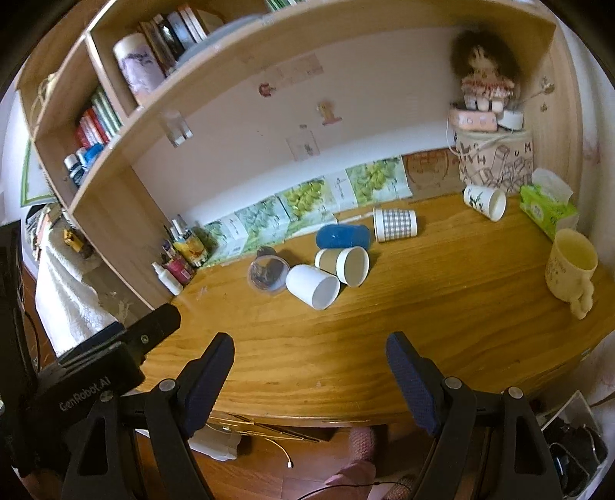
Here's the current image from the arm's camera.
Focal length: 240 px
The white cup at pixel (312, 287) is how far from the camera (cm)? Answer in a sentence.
The distance from the camera to the white cup at pixel (312, 287) is 38.0 centimetres.
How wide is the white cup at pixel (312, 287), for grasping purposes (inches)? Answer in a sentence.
The white cup at pixel (312, 287) is approximately 2.3 inches in width.
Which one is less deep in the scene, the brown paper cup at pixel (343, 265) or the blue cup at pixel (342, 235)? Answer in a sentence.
Of the brown paper cup at pixel (343, 265) and the blue cup at pixel (342, 235), the lower depth value goes to the brown paper cup.
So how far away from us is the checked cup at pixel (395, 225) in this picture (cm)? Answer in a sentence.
The checked cup at pixel (395, 225) has a depth from the camera of 42.2 centimetres.
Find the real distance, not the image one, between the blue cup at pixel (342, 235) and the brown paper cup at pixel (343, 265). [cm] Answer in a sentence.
In the real scene, the blue cup at pixel (342, 235) and the brown paper cup at pixel (343, 265) are separated by 8.6 centimetres, point to point.
